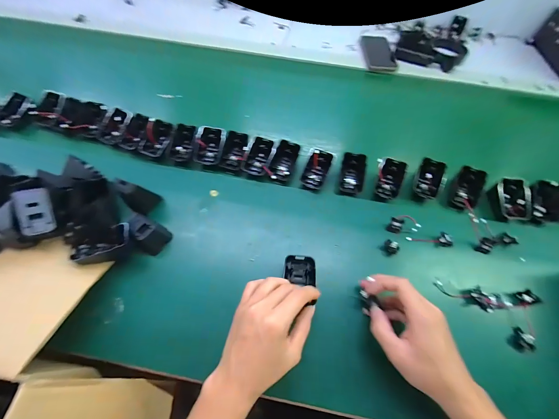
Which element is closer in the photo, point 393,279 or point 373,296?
point 393,279

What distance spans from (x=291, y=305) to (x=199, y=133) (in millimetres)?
346

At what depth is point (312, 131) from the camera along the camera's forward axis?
709 millimetres

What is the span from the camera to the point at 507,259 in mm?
386

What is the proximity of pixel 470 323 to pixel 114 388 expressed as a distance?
1.567 feet

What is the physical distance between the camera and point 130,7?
739 mm

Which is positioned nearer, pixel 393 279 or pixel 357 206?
pixel 393 279

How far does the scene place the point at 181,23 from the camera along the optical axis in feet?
2.374

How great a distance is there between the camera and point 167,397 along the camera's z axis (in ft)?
1.120

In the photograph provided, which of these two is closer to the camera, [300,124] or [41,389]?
[41,389]

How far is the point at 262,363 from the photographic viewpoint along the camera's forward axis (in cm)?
23.1

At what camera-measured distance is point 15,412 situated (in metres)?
0.223

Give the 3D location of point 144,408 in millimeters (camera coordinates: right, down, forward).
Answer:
(-174, 258, 317)

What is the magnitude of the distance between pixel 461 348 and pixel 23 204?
2.062 feet

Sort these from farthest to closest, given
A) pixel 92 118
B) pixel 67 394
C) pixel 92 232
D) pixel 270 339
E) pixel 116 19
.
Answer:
pixel 116 19 → pixel 92 118 → pixel 92 232 → pixel 67 394 → pixel 270 339

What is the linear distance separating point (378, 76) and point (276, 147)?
1.334 ft

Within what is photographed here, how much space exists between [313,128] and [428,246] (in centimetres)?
45.2

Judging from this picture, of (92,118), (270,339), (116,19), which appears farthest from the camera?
(116,19)

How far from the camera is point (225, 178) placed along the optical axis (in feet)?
1.457

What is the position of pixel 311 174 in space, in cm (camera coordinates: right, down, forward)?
(5.8, -6.2, 43.9)

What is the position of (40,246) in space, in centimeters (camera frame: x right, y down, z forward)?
(-32.9, 5.1, 33.8)

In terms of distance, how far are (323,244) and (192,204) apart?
0.746ft

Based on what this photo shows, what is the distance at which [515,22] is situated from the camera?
0.761 meters
